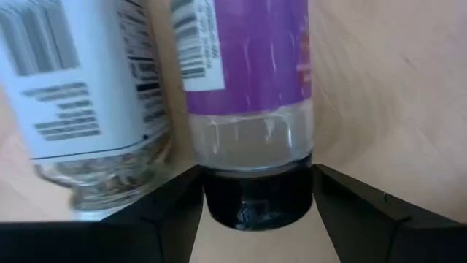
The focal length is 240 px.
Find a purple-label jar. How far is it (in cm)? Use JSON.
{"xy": [251, 87], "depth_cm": 7.0}
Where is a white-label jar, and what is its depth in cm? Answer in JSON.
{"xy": [80, 95], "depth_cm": 7.2}
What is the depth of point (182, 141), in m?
0.121
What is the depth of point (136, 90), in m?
0.083
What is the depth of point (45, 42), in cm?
6.9
